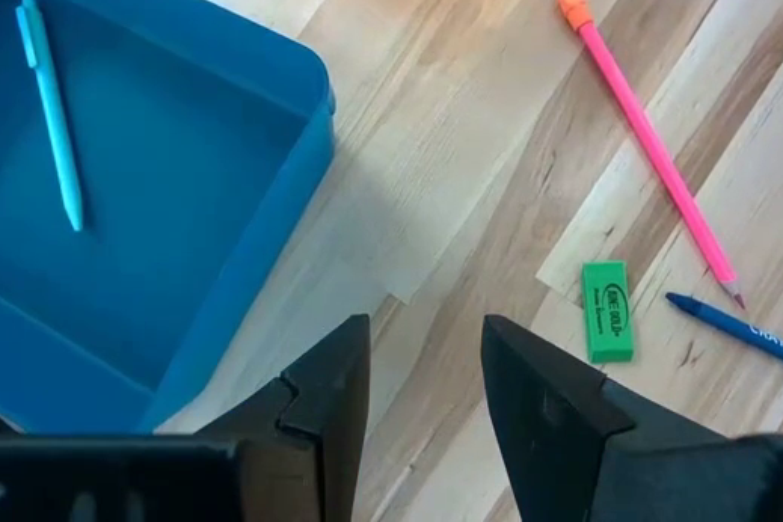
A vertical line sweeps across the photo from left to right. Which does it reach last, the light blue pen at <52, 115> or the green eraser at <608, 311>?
the green eraser

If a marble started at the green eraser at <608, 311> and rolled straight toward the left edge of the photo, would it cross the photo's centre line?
yes

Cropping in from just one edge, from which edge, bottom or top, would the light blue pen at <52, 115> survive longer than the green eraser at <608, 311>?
bottom

